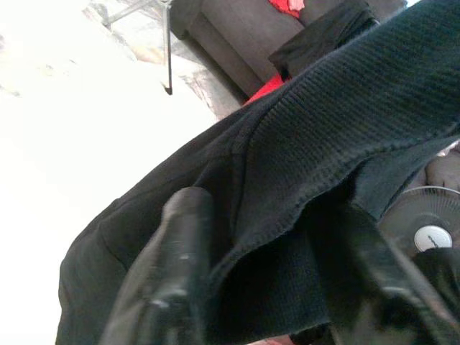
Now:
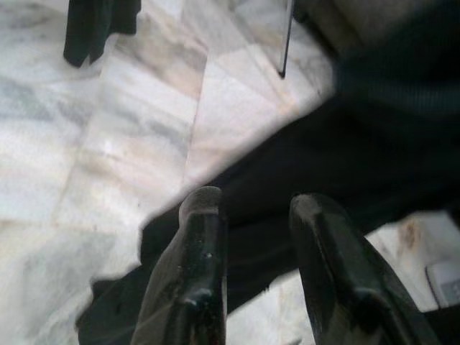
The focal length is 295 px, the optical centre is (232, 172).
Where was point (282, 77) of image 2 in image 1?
[170, 93]
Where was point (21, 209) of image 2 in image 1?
out of view
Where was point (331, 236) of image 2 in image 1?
on the gripper
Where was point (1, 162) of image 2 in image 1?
out of view
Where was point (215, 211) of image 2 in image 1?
on the gripper
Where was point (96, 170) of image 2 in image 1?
out of view
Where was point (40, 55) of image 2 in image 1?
out of view
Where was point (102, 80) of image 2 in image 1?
out of view
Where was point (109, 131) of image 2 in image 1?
out of view
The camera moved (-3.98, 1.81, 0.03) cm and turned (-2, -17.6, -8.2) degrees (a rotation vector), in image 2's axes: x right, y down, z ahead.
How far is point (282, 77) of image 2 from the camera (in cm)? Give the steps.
In image 1: (170, 93)
Lens distortion: small
Without the rotation = (170, 93) rotated by (2, 17.6, 8.2) degrees = (274, 81)
Disparity in x = 274 - 282 = -8 px, too small to triangulate
Estimated depth: about 126.2 cm
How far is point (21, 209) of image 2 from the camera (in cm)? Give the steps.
In image 1: out of view, so can't triangulate
Estimated depth: about 61.0 cm
